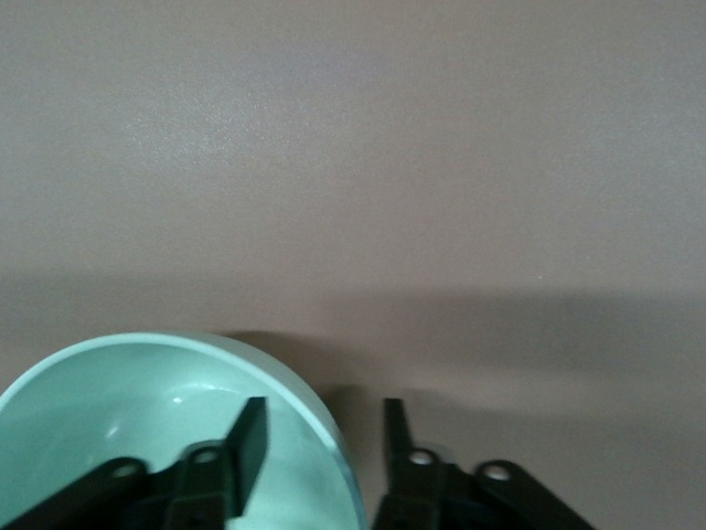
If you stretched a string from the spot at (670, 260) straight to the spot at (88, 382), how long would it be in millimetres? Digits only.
231

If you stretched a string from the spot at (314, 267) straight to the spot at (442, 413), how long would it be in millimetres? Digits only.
83

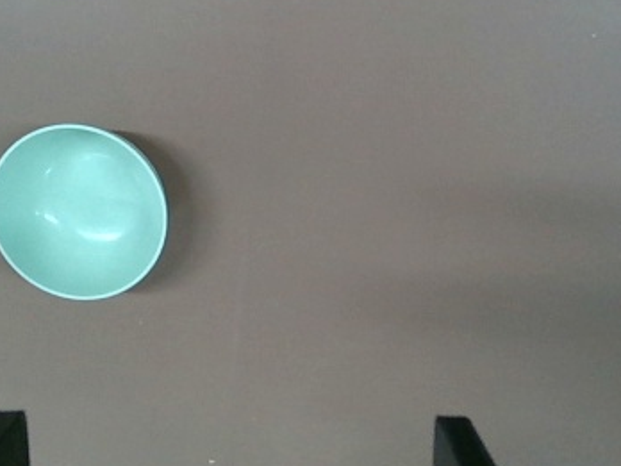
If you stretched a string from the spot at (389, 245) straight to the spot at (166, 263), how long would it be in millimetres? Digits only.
184

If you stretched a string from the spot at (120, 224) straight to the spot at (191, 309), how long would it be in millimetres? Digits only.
94

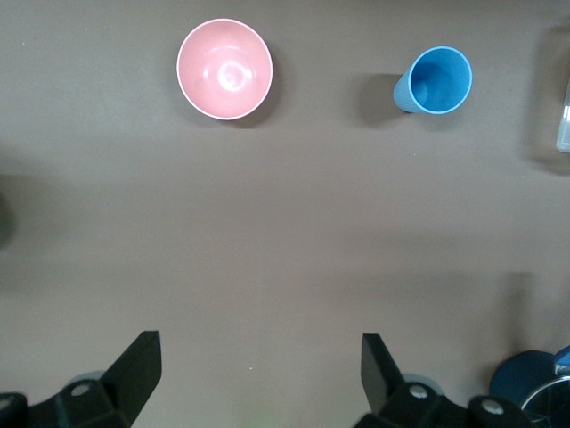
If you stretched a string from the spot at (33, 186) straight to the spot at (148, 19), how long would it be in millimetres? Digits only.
332

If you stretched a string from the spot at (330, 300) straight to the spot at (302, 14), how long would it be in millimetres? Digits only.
468

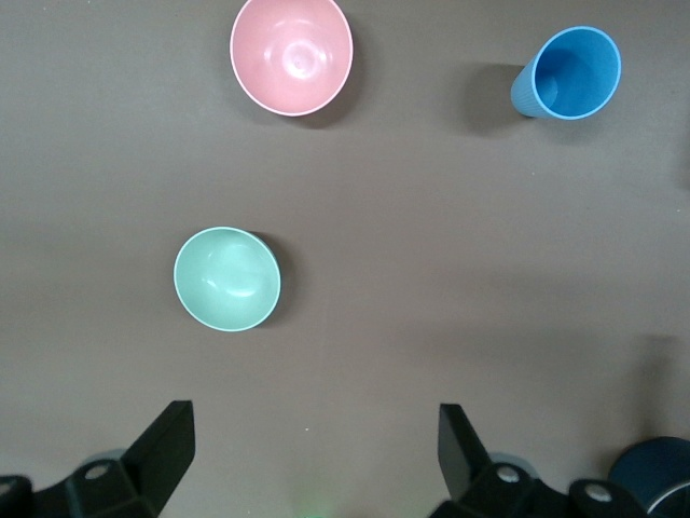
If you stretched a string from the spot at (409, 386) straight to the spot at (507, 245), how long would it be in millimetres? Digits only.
239

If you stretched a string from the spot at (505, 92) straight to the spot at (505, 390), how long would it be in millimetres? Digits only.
398

